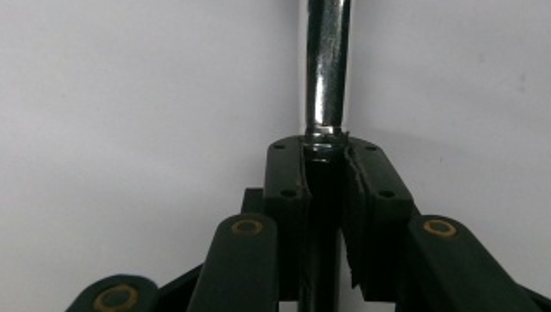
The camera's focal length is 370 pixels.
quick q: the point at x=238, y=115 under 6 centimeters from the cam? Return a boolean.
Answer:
false
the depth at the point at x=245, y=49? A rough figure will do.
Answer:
12 centimeters
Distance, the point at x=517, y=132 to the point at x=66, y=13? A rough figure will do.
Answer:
15 centimeters
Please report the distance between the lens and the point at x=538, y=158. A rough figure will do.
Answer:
11 centimeters
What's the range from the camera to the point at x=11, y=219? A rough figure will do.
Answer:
13 centimeters
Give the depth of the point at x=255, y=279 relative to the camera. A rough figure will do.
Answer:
6 centimeters
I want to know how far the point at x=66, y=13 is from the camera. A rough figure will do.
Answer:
12 centimeters
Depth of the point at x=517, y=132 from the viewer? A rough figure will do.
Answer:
11 centimeters
